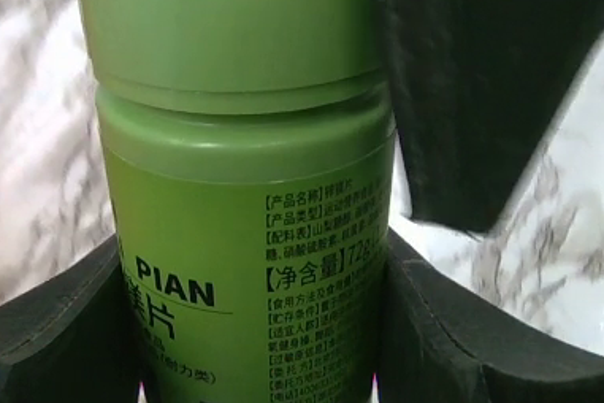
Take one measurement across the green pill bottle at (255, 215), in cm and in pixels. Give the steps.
Real span ≈ 4.4 cm
Endpoints: (119, 237), (387, 195)
Span in the image = √((387 - 119)² + (237 - 195)²) = 271 px
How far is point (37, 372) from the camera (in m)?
0.079
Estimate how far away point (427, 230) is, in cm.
34.7
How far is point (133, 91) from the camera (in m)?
0.084
